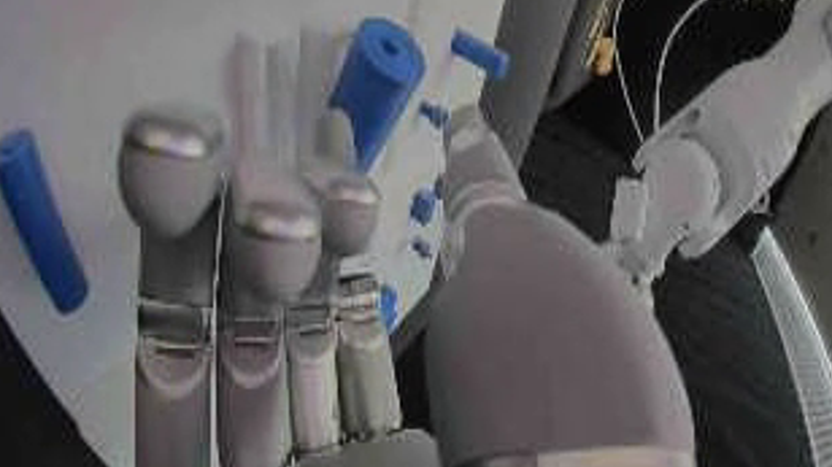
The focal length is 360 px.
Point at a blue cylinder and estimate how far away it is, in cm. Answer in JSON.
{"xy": [371, 87], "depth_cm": 15.1}
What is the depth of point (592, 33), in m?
1.421
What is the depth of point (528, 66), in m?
0.469
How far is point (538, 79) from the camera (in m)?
0.562
